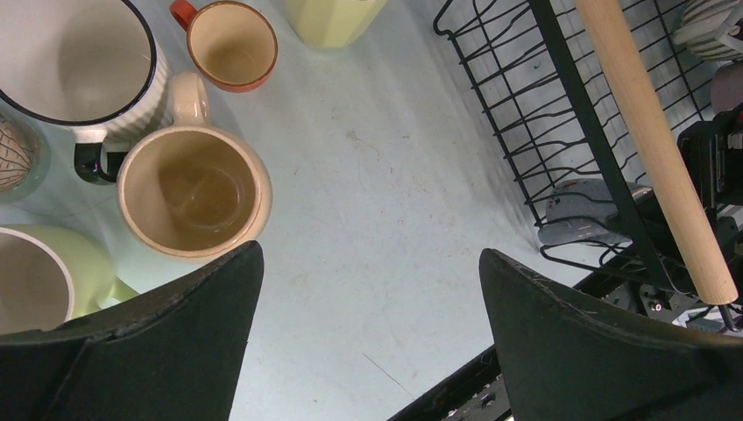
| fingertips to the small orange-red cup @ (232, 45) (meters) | 0.260 |
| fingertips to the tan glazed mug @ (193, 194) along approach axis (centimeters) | 13.2 |
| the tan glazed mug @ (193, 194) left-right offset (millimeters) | 150 left |
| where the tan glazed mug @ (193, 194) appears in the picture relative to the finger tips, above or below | above |
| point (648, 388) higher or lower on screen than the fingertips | lower |
